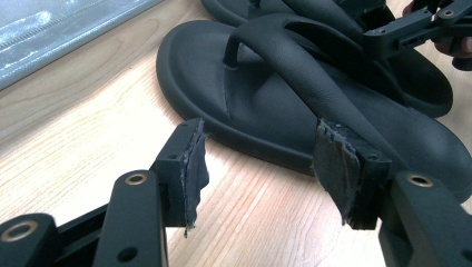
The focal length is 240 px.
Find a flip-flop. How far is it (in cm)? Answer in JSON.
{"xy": [223, 86], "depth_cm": 18.7}
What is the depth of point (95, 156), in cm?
15.9
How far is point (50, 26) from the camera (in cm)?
19.1
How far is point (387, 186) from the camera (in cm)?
7.4
